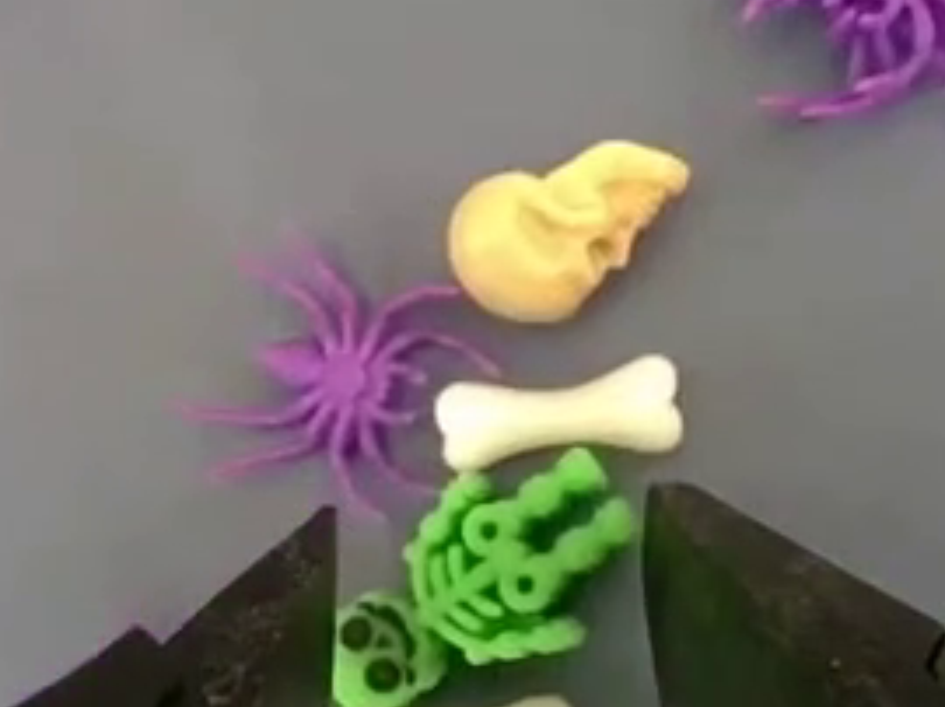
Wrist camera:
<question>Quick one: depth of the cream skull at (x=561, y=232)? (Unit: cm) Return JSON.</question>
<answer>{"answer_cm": 11.2}</answer>
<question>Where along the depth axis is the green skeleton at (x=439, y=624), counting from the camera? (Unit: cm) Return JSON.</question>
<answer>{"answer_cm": 10.9}</answer>
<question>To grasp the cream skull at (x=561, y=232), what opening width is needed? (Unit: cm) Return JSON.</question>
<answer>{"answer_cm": 1.4}</answer>
